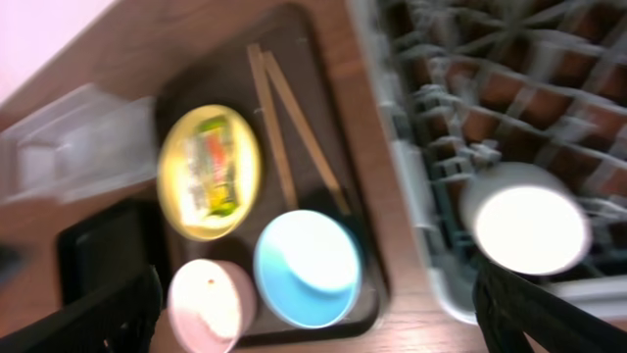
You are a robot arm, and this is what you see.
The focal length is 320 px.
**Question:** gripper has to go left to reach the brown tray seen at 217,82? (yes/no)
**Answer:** Yes.

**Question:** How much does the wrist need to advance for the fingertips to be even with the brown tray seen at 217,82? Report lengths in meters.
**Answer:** Roughly 0.401 meters.

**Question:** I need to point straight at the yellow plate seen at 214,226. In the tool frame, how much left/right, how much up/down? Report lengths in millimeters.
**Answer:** Left 137 millimeters, then down 180 millimeters.

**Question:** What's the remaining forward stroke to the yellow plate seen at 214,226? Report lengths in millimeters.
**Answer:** Roughly 301 millimeters.

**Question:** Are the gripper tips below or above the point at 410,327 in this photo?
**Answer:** Above.

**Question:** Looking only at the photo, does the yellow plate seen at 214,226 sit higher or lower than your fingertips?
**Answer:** Higher.

